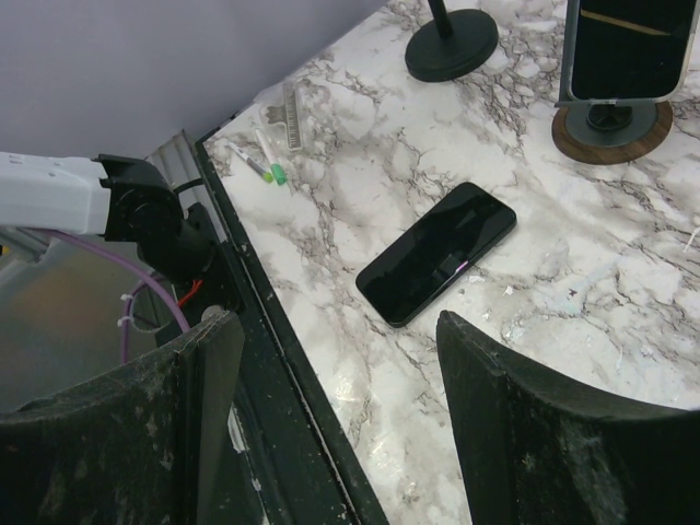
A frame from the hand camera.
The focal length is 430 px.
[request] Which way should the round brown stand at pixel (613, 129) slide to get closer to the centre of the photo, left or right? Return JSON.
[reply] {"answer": "left"}
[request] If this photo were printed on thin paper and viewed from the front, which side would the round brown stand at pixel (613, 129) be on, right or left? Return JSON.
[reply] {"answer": "right"}
